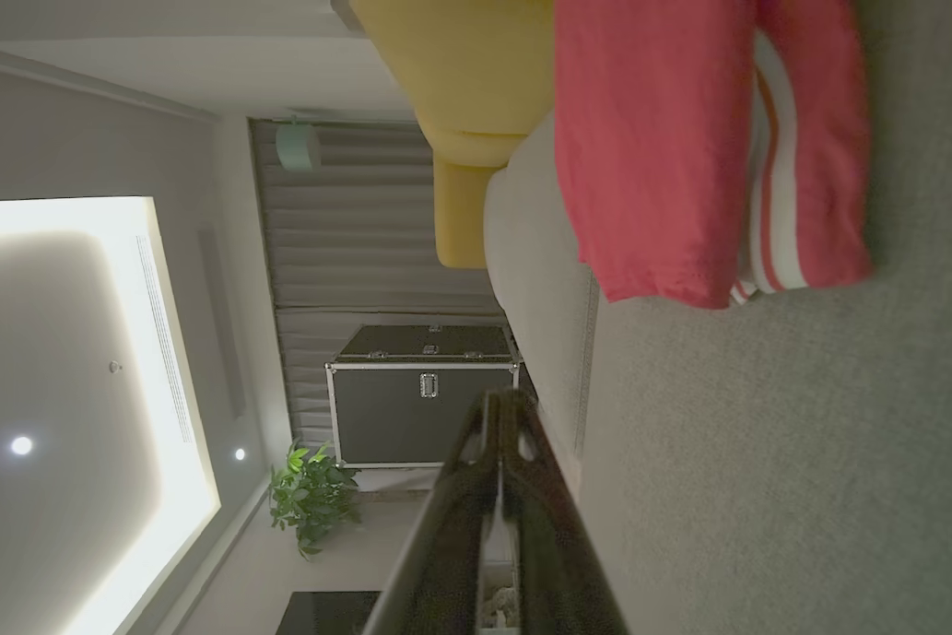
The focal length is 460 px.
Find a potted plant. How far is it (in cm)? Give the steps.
Location: (308, 494)
Opposite edges: (283, 468), (340, 525)
Size in pixels = √((340 - 283)² + (525 - 468)²) = 81 px
Real size ≈ 62.5 cm
Depth = focal length · real size / size in pixels = 460 · 62.5 / 81 = 354.9 cm
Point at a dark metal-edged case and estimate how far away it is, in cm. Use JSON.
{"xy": [423, 396], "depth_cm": 280.7}
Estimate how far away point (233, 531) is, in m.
3.432
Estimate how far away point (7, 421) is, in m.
1.954
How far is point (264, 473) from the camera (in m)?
4.132
